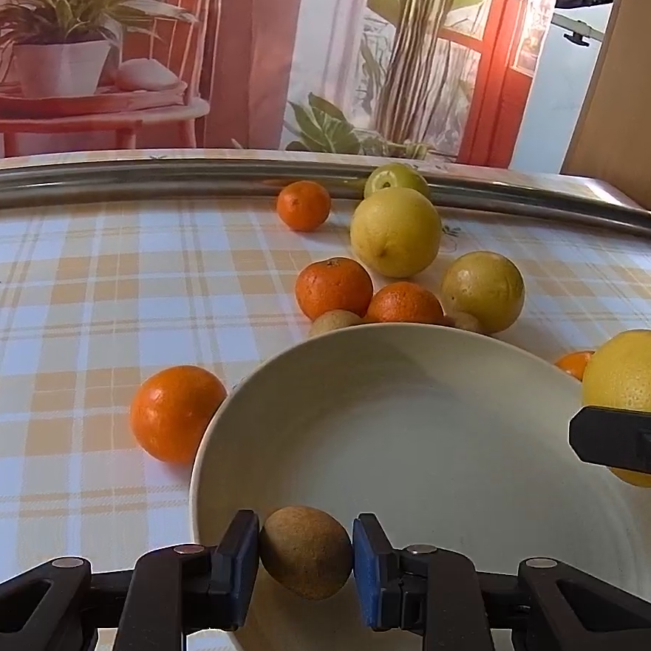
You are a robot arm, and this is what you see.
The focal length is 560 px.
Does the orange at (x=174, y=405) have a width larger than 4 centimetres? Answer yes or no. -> No
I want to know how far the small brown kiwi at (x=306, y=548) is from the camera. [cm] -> The distance from the camera to the small brown kiwi at (x=306, y=548) comes out to 13.2 centimetres.
